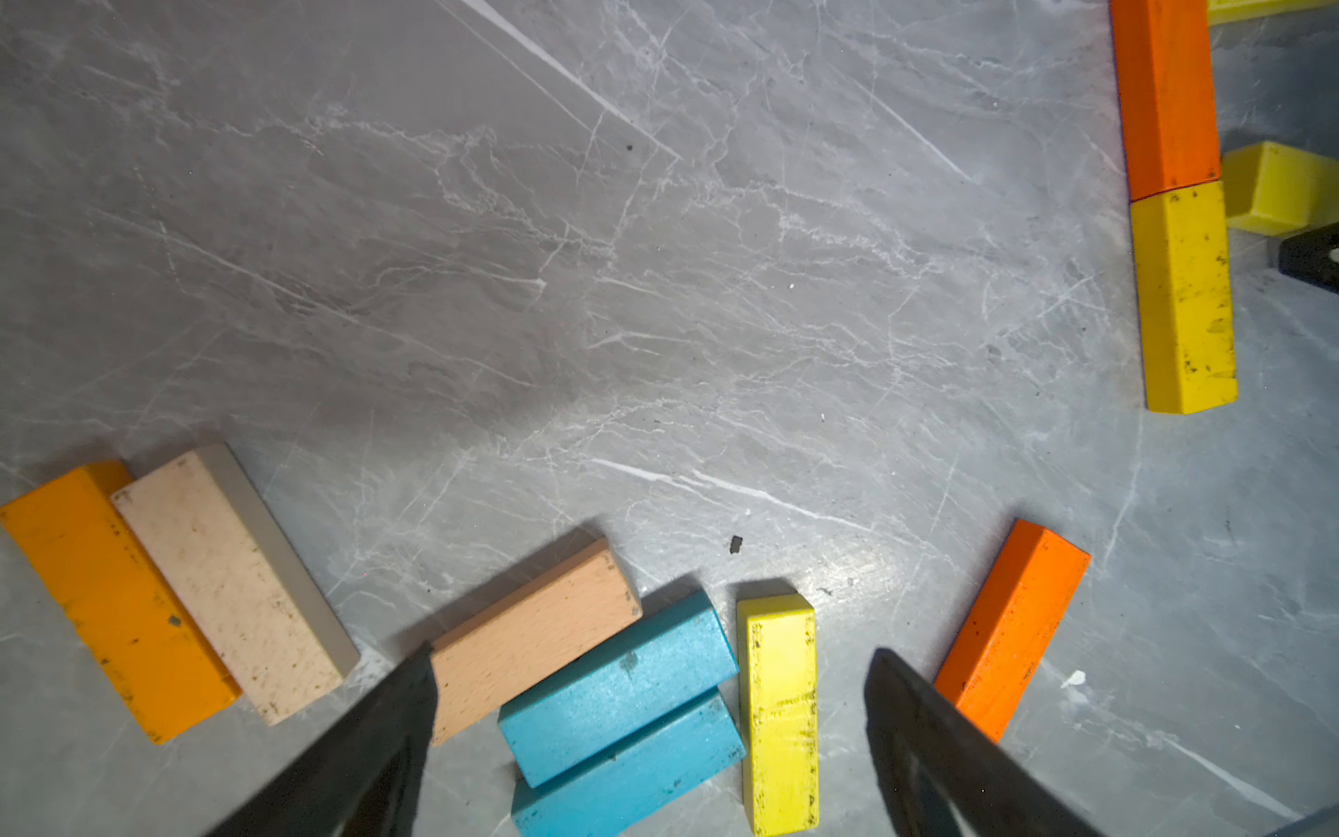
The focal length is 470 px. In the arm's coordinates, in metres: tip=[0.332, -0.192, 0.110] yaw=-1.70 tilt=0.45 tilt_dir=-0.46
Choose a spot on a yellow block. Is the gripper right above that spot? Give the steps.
Yellow block: pixel (778, 626)
Going straight down, the gripper lands at: (619, 534)
Error right in the image ≈ 0.062 m
Error up in the image ≈ -0.033 m
Image right, in the arm's axes = (cos(yaw), sin(yaw)) = (cos(-1.70), sin(-1.70)) = (-0.129, -0.992)
Image up, in the arm's axes = (-sin(yaw), cos(yaw)) = (0.992, -0.129)
Move = error right × image right + error up × image up = 0.062 × (-0.129, -0.992) + (-0.033) × (0.992, -0.129) = (-0.041, -0.057) m
Goal = tip + move = (0.332, -0.192) + (-0.041, -0.057) = (0.291, -0.249) m
Distance to move = √((-0.041)² + (-0.057)²) = 0.070 m
Lined up (within 0.02 m)? 0.070 ≥ 0.02, so no
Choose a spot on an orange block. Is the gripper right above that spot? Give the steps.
Orange block: pixel (1039, 568)
Going straight down, the gripper lands at: (619, 534)
Error right in the image ≈ 0.180 m
Error up in the image ≈ -0.019 m
Image right, in the arm's axes = (cos(yaw), sin(yaw)) = (cos(-1.70), sin(-1.70)) = (-0.129, -0.992)
Image up, in the arm's axes = (-sin(yaw), cos(yaw)) = (0.992, -0.129)
Move = error right × image right + error up × image up = 0.180 × (-0.129, -0.992) + (-0.019) × (0.992, -0.129) = (-0.042, -0.176) m
Goal = tip + move = (0.332, -0.192) + (-0.042, -0.176) = (0.290, -0.368) m
Distance to move = √((-0.042)² + (-0.176)²) = 0.181 m
Lined up (within 0.02 m)? 0.181 ≥ 0.02, so no
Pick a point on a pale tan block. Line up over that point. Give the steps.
Pale tan block: pixel (197, 515)
Going straight down, the gripper lands at: (619, 534)
Error right in the image ≈ -0.139 m
Error up in the image ≈ 0.017 m
Image right, in the arm's axes = (cos(yaw), sin(yaw)) = (cos(-1.70), sin(-1.70)) = (-0.129, -0.992)
Image up, in the arm's axes = (-sin(yaw), cos(yaw)) = (0.992, -0.129)
Move = error right × image right + error up × image up = -0.139 × (-0.129, -0.992) + 0.017 × (0.992, -0.129) = (0.035, 0.136) m
Goal = tip + move = (0.332, -0.192) + (0.035, 0.136) = (0.367, -0.056) m
Distance to move = √(0.035² + 0.136²) = 0.140 m
Lined up to begin with (within 0.02 m)? 0.140 ≥ 0.02, so no
